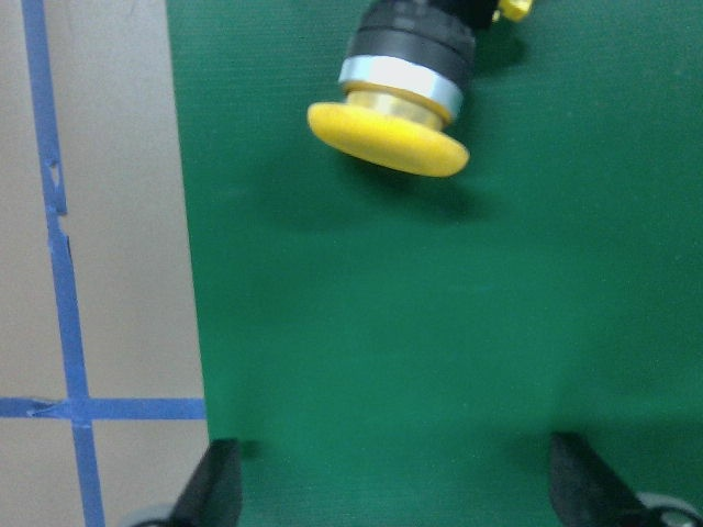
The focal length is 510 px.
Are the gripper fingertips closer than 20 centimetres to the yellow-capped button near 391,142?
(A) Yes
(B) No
A
